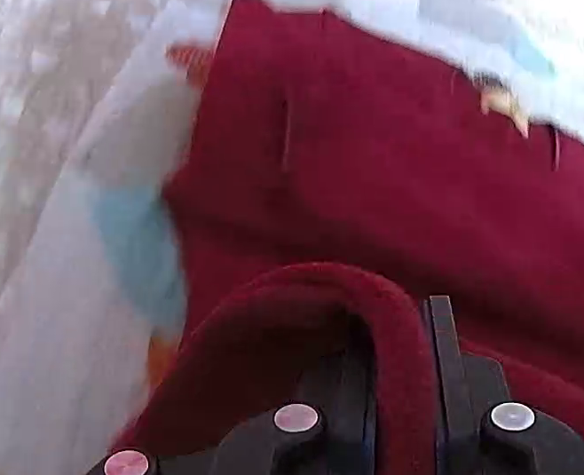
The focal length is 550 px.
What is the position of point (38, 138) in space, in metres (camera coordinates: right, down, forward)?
(-0.126, -0.044, 0.245)

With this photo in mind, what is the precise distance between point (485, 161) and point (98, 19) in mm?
259

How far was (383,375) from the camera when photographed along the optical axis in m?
0.091

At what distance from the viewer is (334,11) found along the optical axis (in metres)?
0.346

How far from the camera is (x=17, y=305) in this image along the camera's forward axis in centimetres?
20.7

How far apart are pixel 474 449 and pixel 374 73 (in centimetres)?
29.4

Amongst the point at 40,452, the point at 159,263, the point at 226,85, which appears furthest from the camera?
the point at 226,85

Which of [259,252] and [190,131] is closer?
[259,252]

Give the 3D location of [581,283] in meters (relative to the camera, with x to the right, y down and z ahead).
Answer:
(0.180, 0.032, 0.309)

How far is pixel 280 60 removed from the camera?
293 mm

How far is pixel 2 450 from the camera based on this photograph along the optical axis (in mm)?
177

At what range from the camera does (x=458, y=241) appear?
279 mm

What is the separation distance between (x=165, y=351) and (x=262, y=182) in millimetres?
90

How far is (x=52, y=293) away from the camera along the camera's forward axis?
0.216m

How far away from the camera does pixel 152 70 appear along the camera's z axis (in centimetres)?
29.5

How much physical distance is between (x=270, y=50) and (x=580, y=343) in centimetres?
24.9

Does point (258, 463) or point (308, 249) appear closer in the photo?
point (258, 463)

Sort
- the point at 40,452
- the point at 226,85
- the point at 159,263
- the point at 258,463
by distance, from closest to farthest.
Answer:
the point at 258,463 < the point at 40,452 < the point at 159,263 < the point at 226,85

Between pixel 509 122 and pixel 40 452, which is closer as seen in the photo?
pixel 40 452

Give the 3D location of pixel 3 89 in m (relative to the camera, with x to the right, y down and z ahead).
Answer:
(-0.151, -0.070, 0.245)

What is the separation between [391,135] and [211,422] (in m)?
0.211

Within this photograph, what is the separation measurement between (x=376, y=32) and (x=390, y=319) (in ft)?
1.013

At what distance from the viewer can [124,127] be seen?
27.1 cm
